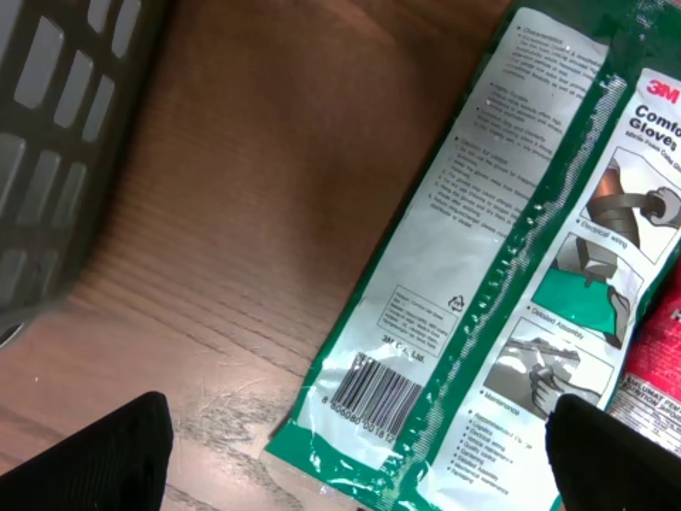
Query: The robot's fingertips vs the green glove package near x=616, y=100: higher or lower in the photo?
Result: lower
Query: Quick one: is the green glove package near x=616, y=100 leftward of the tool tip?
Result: no
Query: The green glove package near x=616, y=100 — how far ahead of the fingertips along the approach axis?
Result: 16.4 cm
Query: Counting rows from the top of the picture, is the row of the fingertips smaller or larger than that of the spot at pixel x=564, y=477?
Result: smaller
